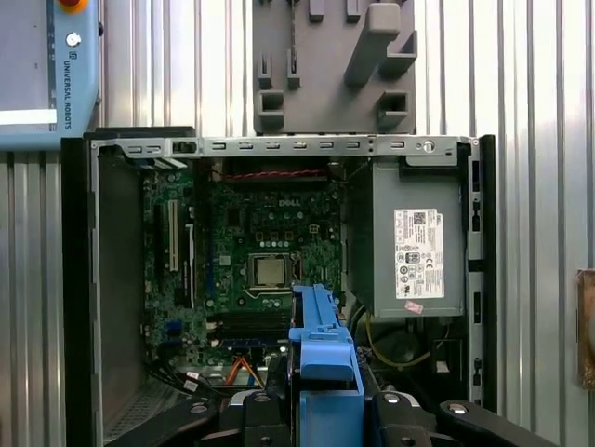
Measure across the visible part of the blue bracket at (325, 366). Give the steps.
Real size ≈ 2.1 cm
Edges: (300, 369), (357, 363)
Size in pixels = √((357 - 300)² + (369 - 363)²) = 57 px
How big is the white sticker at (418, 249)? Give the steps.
Real size ≈ 7.7 cm
Edges: (418, 209), (419, 298)
Size in pixels = √((419 - 418)² + (298 - 209)²) = 89 px
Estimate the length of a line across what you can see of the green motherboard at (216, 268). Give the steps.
Real size ≈ 24.2 cm
Edges: (145, 268), (341, 268)
Size in pixels = 341 - 145 = 196 px
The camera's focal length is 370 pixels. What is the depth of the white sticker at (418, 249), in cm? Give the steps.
Distance from the camera = focal length · real size / size in pixels = 370 · 7.7 / 89 = 32.0 cm
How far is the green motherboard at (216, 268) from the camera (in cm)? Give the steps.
Distance from the camera = focal length · real size / size in pixels = 370 · 24.2 / 196 = 45.7 cm
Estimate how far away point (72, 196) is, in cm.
29.8
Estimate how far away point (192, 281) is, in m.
0.384
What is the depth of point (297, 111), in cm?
46.8
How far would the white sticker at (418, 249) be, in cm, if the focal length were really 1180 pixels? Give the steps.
Distance from the camera = focal length · real size / size in pixels = 1180 · 7.7 / 89 = 102.1 cm
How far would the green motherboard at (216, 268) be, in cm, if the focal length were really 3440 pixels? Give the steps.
Distance from the camera = focal length · real size / size in pixels = 3440 · 24.2 / 196 = 424.7 cm
